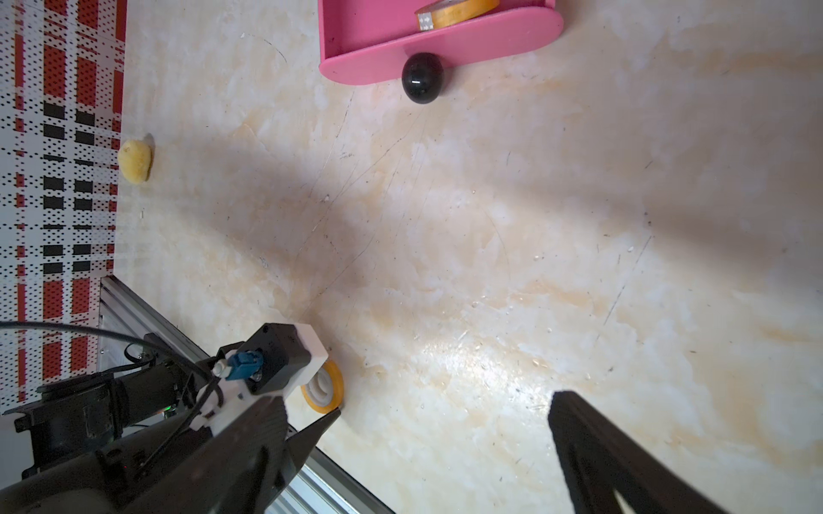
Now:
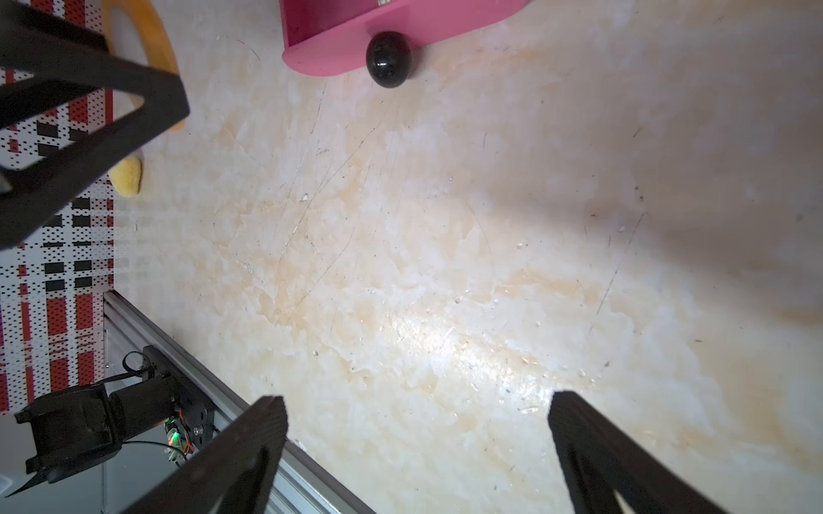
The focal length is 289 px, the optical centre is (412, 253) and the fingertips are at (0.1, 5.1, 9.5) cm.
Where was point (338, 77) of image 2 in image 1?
[367, 87]
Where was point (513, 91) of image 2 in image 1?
[538, 117]
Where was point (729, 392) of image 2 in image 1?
[718, 398]
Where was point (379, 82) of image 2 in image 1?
[412, 97]
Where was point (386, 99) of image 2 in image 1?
[414, 112]
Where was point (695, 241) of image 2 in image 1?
[695, 264]
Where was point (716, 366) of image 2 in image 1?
[707, 375]
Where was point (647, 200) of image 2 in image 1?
[654, 225]
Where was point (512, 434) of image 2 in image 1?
[520, 429]
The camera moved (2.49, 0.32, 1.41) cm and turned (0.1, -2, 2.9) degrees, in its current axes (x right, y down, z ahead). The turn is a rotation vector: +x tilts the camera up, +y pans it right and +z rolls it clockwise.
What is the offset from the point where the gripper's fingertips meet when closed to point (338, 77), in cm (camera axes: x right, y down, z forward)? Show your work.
Same point in image 1: (367, 87)
Lens distortion: small
Without the rotation = (367, 87) rotated by (-0.1, 2, -2.9) degrees = (369, 91)
Disparity in x = 369 - 338 = 31 px
Pixels from centre = 369 - 412 = -43 px
Depth = (focal length * move right - pixels from centre * move ahead) / disparity = (289 * 2.49 - (-43) * 1.41) / 31 = (719.61 - (-60.63)) / 31 = 780.24 / 31 = 25.2 cm
Right of the camera ~ -6.5 cm
Down from the camera ~ -14.4 cm
From the fingertips = (right, down, depth) - fingertips = (-6.5, -14.4, 25.2) - (0.1, 5.1, 9.5) = (-6.6, -19.5, 15.7) cm
Between the fingers? no
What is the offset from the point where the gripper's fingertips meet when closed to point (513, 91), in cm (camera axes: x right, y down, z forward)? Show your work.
Same point in image 1: (538, 117)
Lens distortion: small
Without the rotation = (538, 117) rotated by (-0.1, 2, -2.9) degrees = (543, 109)
Disparity in x = 543 - 513 = 30 px
Pixels from centre = 543 - 412 = 131 px
Depth = (focal length * move right - pixels from centre * move ahead) / disparity = (289 * 2.49 - 131 * 1.41) / 30 = (719.61 - 184.71) / 30 = 534.9 / 30 = 17.8 cm
Right of the camera ~ 6.2 cm
Down from the camera ~ -9.3 cm
From the fingertips = (right, down, depth) - fingertips = (6.2, -9.3, 17.8) - (0.1, 5.1, 9.5) = (6.1, -14.4, 8.3) cm
Between the fingers? no
